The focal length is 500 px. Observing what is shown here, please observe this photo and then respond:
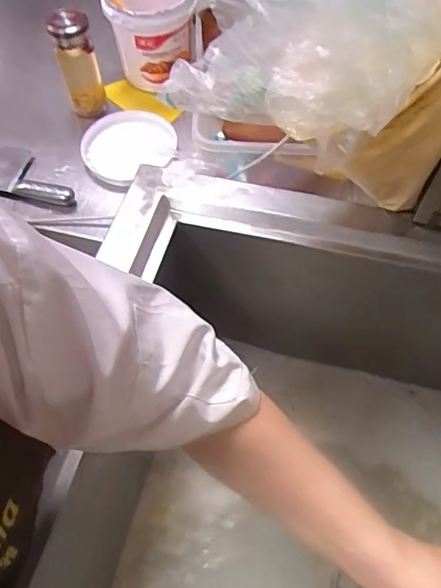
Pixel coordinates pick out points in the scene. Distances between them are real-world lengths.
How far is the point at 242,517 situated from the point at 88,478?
273 millimetres

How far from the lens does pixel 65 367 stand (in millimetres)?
294

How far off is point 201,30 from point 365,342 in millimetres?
735

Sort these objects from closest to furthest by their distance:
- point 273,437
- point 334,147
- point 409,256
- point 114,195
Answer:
point 273,437
point 334,147
point 409,256
point 114,195

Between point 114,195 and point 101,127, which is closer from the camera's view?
point 114,195

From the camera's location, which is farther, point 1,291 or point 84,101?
point 84,101

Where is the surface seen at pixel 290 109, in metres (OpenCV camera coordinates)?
(0.062, -0.164, 0.449)

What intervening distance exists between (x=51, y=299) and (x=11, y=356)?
38 millimetres

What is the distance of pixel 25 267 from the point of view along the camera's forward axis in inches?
10.46

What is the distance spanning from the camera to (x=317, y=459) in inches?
14.58

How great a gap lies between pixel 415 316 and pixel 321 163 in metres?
0.37

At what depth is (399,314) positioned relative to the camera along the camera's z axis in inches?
31.37

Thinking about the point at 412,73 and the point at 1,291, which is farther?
the point at 412,73

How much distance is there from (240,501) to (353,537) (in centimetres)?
54.2

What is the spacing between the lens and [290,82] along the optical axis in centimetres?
46.6

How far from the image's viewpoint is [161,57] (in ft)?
3.35

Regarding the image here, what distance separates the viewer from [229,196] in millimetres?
733

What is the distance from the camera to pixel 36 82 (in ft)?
4.23

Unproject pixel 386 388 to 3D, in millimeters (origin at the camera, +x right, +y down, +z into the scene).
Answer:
(320, 184, 962)

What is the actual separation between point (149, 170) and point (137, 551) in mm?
616

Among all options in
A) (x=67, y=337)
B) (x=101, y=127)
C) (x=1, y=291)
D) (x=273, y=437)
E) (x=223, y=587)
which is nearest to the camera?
(x=1, y=291)

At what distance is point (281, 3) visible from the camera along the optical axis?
0.50 metres

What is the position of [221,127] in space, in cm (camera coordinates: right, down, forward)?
(0.2, -29.4, 89.0)
